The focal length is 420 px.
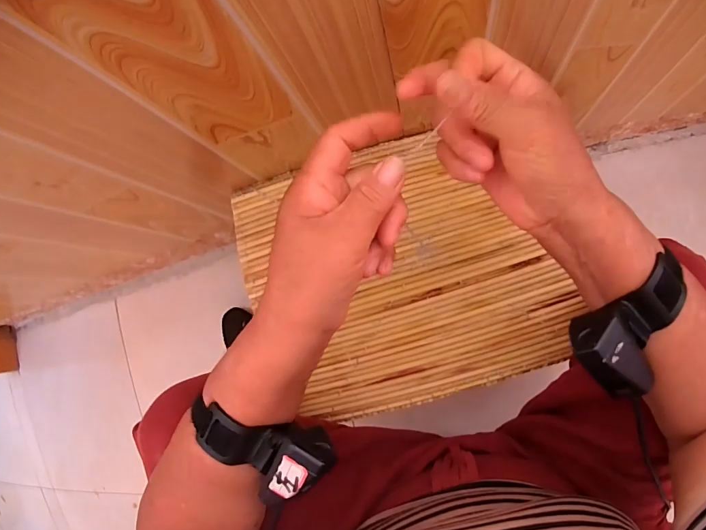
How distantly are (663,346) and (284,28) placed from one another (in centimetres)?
33.0

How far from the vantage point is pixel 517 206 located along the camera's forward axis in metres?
0.233

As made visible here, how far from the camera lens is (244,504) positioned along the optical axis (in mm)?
269

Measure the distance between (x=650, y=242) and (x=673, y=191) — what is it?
696 millimetres

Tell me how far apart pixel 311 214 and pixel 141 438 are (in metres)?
0.303

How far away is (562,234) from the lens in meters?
0.220

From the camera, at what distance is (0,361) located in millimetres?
952

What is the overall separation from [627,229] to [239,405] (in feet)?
0.835

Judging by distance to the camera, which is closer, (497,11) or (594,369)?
(594,369)

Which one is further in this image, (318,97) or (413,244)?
(413,244)

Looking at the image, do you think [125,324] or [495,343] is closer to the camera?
[495,343]

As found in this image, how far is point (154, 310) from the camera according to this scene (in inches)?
34.13

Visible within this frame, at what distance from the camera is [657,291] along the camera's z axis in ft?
0.655

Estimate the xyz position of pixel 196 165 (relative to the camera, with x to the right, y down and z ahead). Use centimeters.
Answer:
(-19.0, -12.2, 47.4)

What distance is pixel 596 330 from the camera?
201mm

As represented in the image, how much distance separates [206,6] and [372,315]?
38.2cm

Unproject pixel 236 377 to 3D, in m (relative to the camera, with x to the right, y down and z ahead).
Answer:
(-0.070, 0.068, 0.240)

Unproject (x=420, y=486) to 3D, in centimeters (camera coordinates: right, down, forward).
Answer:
(7.0, 22.7, 38.3)

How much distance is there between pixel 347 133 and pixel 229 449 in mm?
209

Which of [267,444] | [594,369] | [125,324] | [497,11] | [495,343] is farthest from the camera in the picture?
[125,324]

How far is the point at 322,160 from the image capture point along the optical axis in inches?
8.91

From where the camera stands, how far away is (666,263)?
20.3cm

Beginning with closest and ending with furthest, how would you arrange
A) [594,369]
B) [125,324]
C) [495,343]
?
1. [594,369]
2. [495,343]
3. [125,324]
